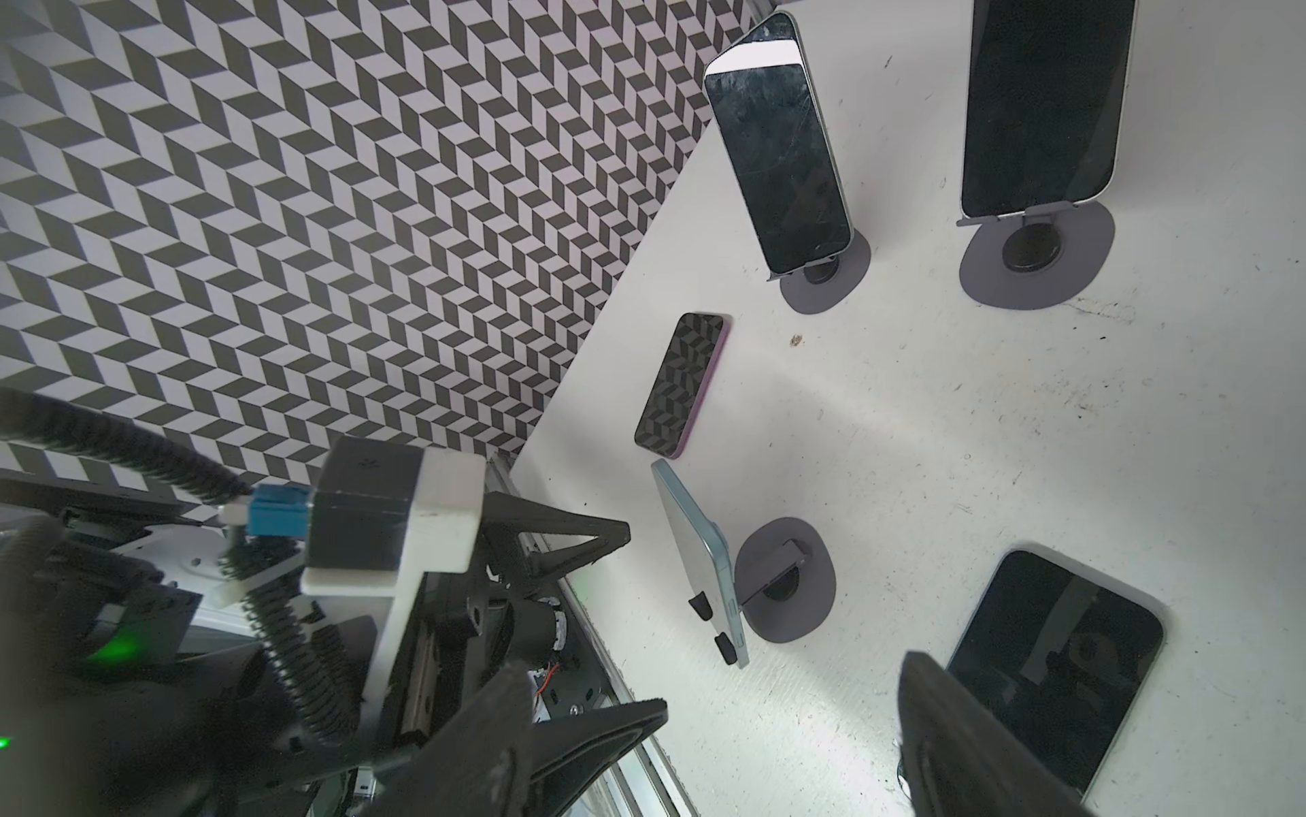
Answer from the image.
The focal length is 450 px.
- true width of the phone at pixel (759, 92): 2.7 inches
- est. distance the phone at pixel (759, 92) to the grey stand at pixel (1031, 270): 8.5 inches
